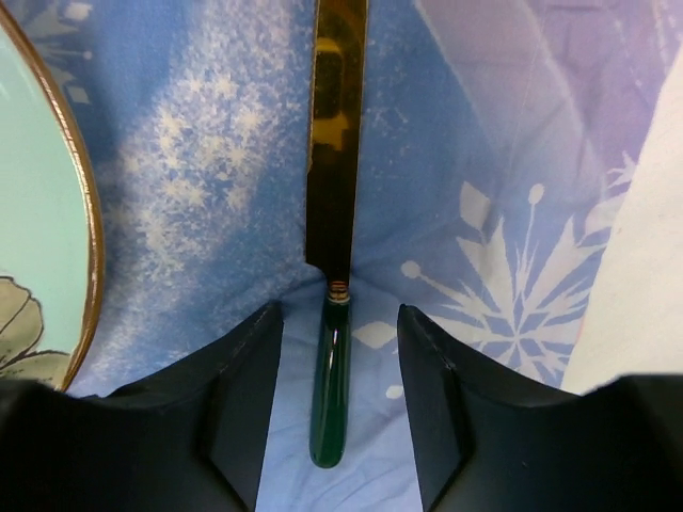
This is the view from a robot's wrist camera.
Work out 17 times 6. 102
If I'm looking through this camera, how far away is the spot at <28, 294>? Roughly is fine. approx. 12 centimeters
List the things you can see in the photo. A knife, part of a plate, a snowflake-patterned covering, a plain off-white area and two black gripper fingers.
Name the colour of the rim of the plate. Gold
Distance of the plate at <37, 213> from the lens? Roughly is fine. approx. 12 centimeters
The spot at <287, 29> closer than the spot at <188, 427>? nope
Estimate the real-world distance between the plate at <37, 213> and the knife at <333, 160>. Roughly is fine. approx. 8 centimeters
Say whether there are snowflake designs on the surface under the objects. Yes, there are
